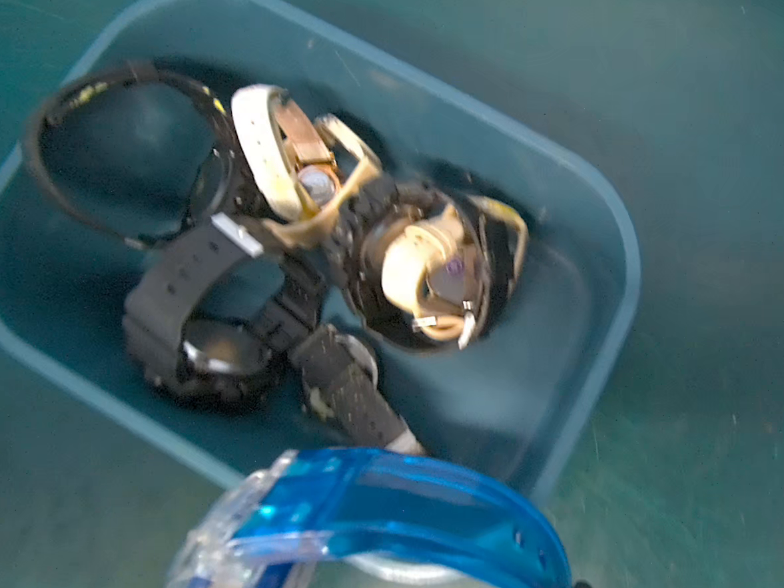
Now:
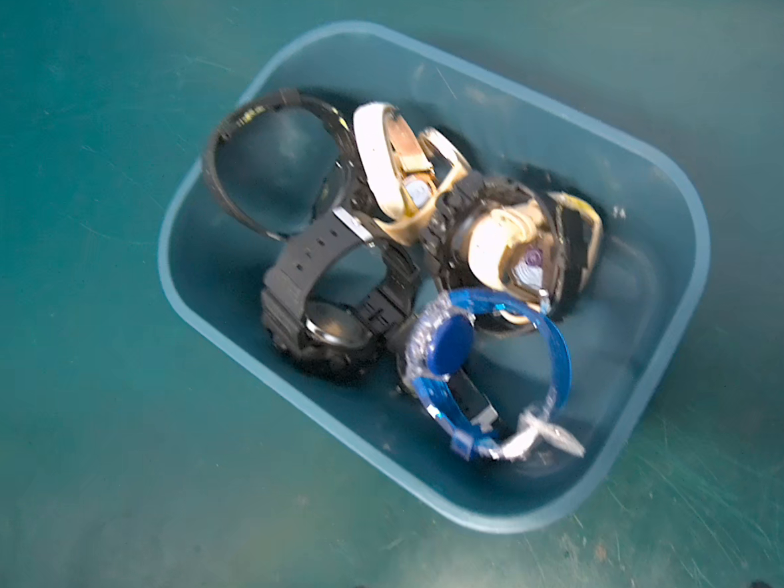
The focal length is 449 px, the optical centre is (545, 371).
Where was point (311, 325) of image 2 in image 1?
[193, 352]
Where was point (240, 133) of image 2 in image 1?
[76, 115]
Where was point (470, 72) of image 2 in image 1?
[373, 57]
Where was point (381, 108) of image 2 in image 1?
[266, 92]
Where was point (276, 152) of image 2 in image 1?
[129, 134]
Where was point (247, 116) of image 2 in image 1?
[84, 94]
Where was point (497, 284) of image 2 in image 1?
[415, 306]
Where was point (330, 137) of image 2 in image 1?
[203, 119]
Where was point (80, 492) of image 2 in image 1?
out of view
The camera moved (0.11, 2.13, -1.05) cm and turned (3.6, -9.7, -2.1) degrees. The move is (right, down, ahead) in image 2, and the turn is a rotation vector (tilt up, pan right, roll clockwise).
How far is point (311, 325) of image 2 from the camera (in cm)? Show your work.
Same point in image 1: (193, 352)
Lens distortion: small
Without the rotation = (193, 352) rotated by (-3.6, 9.7, 2.1) degrees = (303, 371)
Parallax in y = 371 − 325 = 46 px
Pixels from centre = 371 − 371 = 0 px
Depth = (focal length × move down − pixels from centre × move ahead) / parallax = (449 × 2.13 − 0 × (-1.05)) / 46 = (956.37 − 0) / 46 = 956.37 / 46 = 20.8 cm
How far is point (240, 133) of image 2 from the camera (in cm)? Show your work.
Same point in image 1: (76, 115)
Lens distortion: small, but non-square pixels can throw off triangulation
Depth by eye ≈ 22.6 cm
